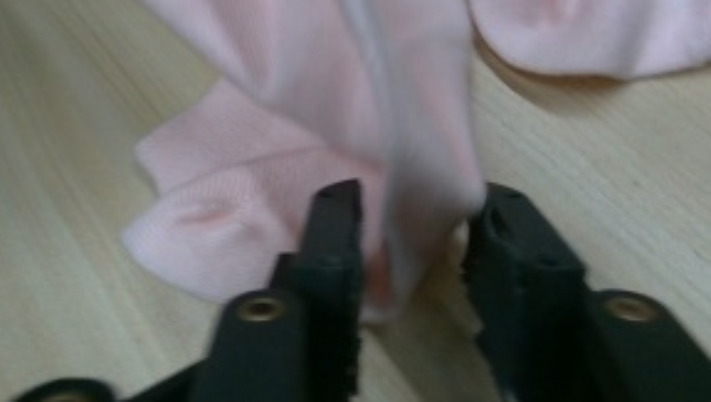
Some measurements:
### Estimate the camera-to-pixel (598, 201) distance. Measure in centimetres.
11.4 cm

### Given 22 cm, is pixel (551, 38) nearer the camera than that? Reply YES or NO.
YES

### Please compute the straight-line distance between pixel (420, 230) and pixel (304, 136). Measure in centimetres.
3.4 cm

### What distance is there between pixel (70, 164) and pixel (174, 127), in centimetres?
3.8 cm

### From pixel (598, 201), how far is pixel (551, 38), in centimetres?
3.8 cm

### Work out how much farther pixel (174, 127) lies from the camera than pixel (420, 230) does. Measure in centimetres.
3.5 cm

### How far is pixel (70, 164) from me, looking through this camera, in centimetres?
14.6 cm

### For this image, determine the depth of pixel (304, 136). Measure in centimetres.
11.3 cm

